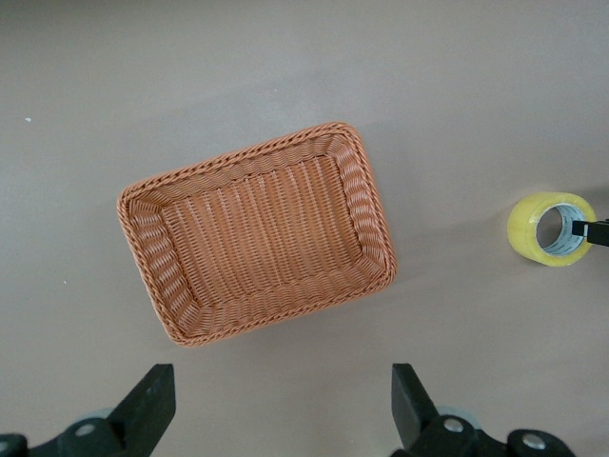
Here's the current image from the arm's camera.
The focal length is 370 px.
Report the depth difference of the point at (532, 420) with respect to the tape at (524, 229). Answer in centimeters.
8.7 centimetres.
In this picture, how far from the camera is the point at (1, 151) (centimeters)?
53.0 centimetres.
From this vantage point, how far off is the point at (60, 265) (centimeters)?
55.9 centimetres.
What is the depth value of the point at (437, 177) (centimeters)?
56.5 centimetres.
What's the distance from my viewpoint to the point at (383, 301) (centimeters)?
59.0 centimetres.
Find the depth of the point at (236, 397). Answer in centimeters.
60.2 centimetres.
